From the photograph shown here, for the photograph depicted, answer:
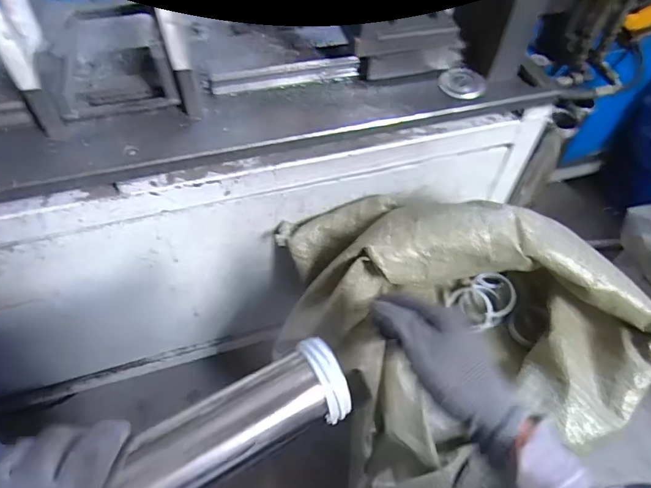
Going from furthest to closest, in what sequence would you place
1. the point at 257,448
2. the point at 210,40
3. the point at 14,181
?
1. the point at 210,40
2. the point at 14,181
3. the point at 257,448

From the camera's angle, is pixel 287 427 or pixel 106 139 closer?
pixel 287 427

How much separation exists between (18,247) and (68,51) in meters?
0.22

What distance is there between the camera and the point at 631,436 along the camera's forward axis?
82.9cm

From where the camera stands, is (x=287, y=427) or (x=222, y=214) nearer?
(x=287, y=427)

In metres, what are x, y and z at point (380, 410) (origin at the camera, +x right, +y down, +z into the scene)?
(0.064, 0.194, 0.549)

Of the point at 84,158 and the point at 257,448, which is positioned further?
the point at 84,158

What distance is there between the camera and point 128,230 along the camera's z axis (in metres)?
0.54

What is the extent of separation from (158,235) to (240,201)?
10.0 centimetres

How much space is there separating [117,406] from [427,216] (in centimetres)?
68.2

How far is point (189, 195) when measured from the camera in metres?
0.52

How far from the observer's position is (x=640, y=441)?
82.7 cm

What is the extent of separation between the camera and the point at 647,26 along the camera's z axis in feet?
2.91

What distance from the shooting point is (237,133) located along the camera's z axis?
19.76 inches

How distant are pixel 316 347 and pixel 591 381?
0.40m

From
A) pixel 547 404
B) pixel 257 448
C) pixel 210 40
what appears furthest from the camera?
pixel 210 40

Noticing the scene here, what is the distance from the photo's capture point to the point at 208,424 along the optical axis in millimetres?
321

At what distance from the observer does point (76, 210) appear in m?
0.49

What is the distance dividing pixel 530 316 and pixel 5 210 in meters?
0.63

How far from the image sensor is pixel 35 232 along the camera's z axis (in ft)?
1.65

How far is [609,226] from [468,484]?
870 mm

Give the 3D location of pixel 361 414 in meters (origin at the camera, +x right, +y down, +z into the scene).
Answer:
(0.043, 0.200, 0.554)

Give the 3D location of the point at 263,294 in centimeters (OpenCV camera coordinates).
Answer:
(-9.3, 7.6, 72.5)
